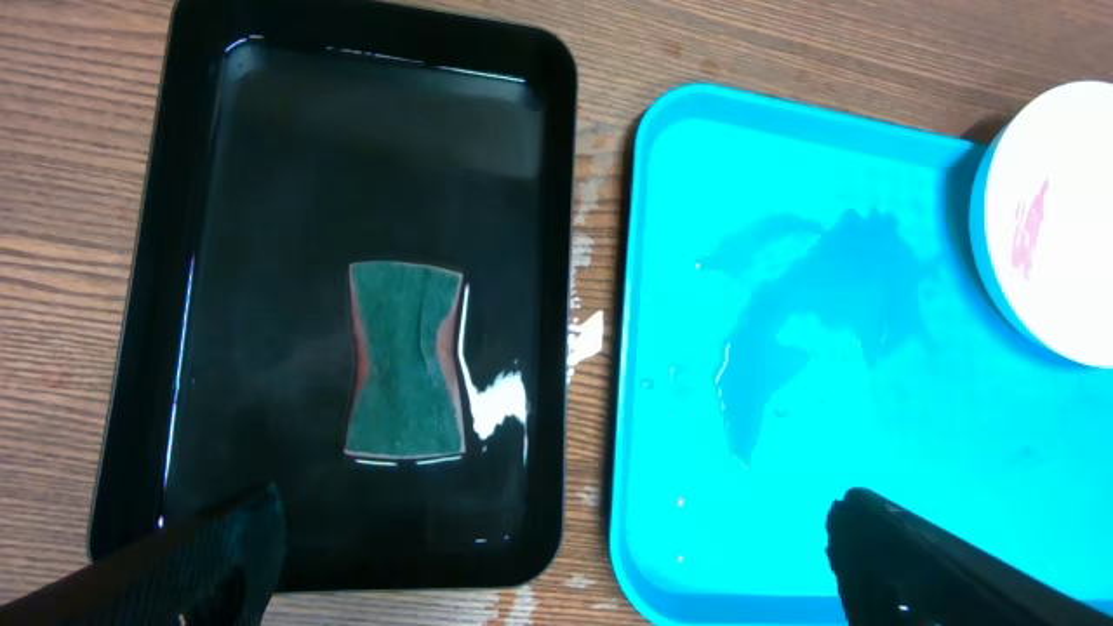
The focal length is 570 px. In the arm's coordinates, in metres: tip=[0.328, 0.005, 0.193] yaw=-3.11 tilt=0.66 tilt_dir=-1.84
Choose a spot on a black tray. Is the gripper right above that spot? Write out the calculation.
Black tray: at (226, 174)
Going straight down, the gripper lands at: (467, 447)
Offset right in the image ≈ -0.125 m
Offset up in the image ≈ 0.134 m
Image right, in the arm's axes = (cos(yaw), sin(yaw)) = (cos(-3.11), sin(-3.11)) = (-1.000, -0.032)
Image up, in the arm's axes = (-sin(yaw), cos(yaw)) = (0.032, -1.000)
Move = offset right × image right + offset up × image up = -0.125 × (-1.000, -0.032) + 0.134 × (0.032, -1.000) = (0.129, -0.130) m
New position = tip + move = (0.328, 0.005) + (0.129, -0.130) = (0.457, -0.125) m
Length of the move = √(0.129² + (-0.130)²) = 0.183 m
Lined up (within 0.02 m)? 0.183 ≥ 0.02, so no
